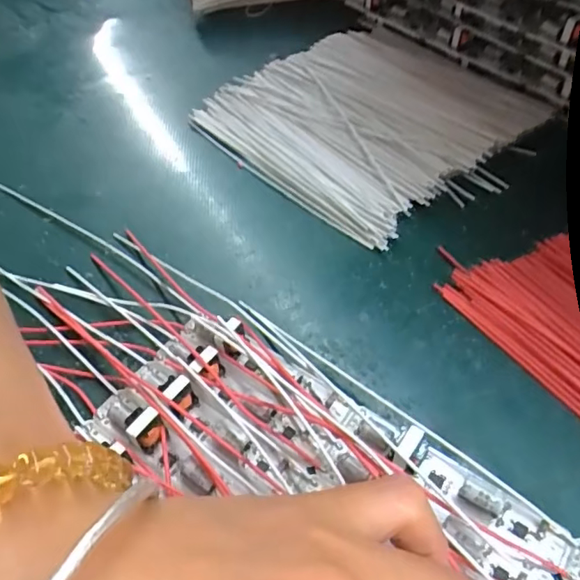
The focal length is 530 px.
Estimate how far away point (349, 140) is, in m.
0.280
